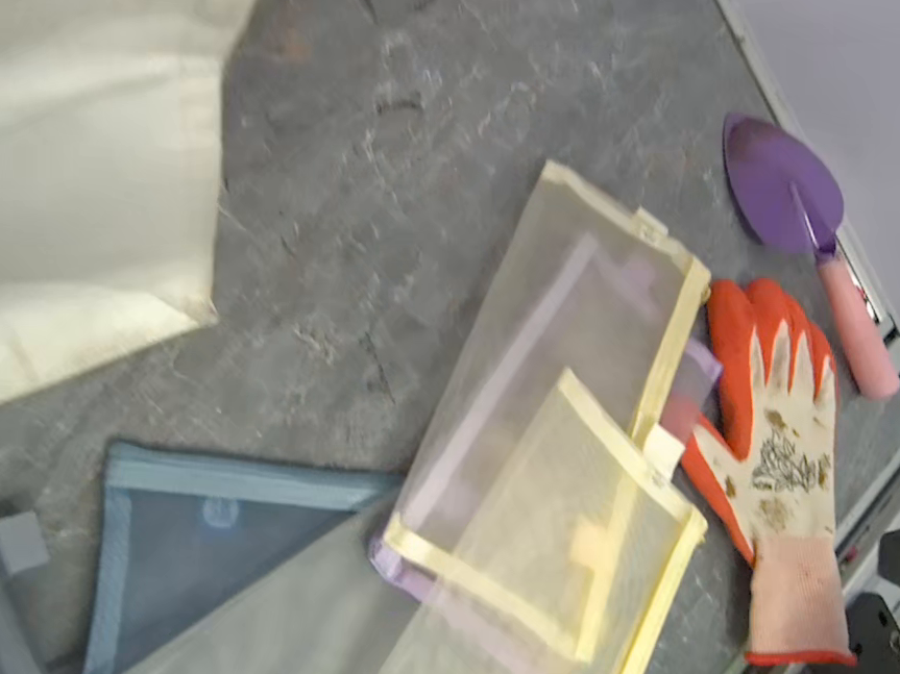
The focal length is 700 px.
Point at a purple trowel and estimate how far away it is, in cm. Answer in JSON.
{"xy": [783, 184], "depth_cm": 46.7}
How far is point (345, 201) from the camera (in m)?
0.35
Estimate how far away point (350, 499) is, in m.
0.33
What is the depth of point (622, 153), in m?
0.44
